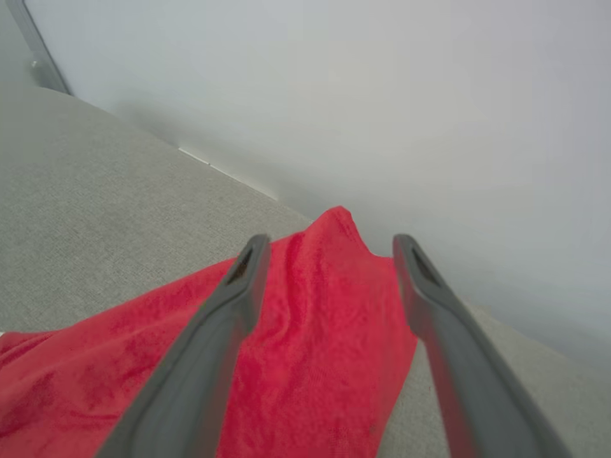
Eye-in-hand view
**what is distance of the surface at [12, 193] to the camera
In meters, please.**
about 0.336 m

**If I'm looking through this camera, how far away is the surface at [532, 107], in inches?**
about 11.0 in

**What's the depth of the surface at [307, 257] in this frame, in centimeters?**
about 28.7 cm

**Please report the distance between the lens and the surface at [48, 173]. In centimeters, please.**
about 36.0 cm

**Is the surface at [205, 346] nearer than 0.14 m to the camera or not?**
yes

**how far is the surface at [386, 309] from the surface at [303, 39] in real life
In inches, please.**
about 12.5 in

